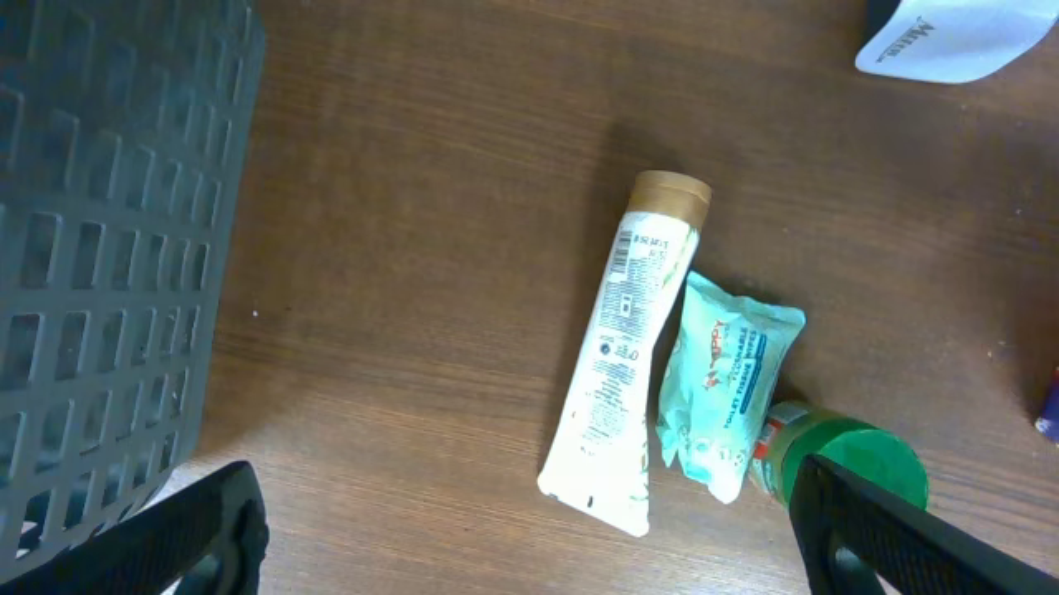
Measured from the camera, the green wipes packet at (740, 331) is 32.1 cm away.
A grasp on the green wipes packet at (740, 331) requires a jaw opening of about 6.3 cm.
